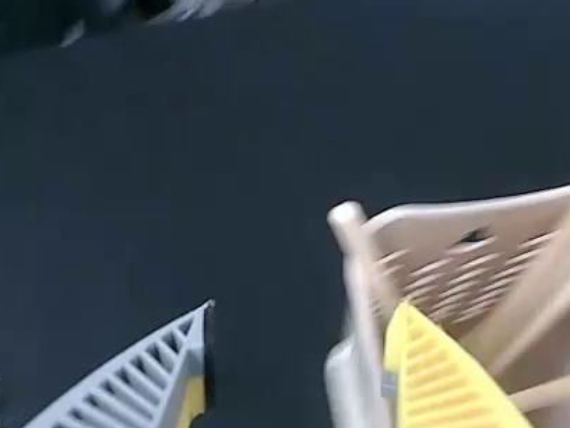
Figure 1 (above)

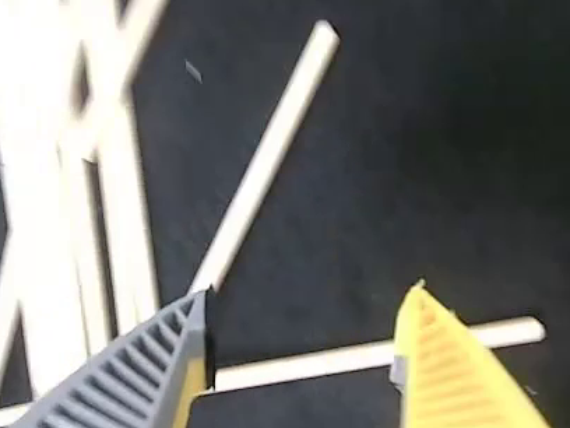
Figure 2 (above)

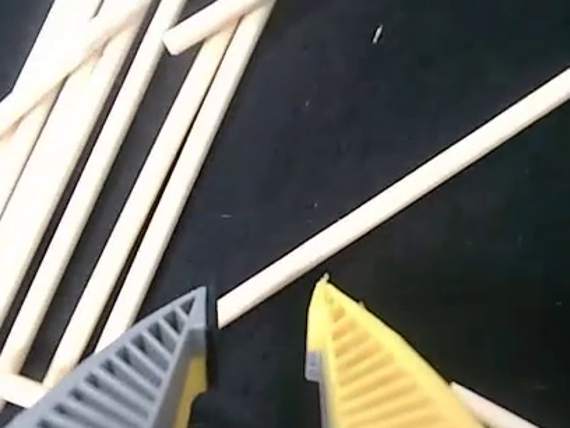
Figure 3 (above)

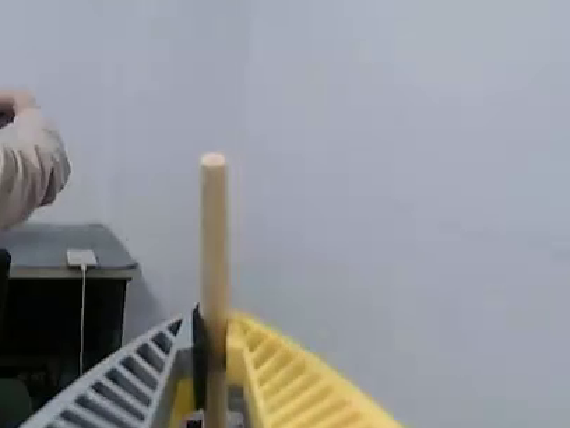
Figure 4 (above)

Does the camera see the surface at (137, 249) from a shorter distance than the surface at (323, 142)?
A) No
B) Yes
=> A
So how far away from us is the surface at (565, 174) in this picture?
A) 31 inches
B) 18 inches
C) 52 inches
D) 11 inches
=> A
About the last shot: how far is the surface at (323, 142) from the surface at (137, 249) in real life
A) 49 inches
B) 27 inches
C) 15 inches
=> B
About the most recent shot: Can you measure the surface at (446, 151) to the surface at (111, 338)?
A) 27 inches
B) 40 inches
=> B
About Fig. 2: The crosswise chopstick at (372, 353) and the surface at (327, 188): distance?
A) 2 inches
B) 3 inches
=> A
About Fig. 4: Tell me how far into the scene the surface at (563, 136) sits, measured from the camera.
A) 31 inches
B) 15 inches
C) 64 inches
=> A
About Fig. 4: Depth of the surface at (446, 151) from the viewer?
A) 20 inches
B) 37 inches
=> B
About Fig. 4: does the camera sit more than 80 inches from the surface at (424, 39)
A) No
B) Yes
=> A
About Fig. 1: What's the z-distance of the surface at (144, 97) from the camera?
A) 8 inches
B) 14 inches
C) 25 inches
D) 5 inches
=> B
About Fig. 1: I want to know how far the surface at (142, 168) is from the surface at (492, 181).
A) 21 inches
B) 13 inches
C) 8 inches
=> C
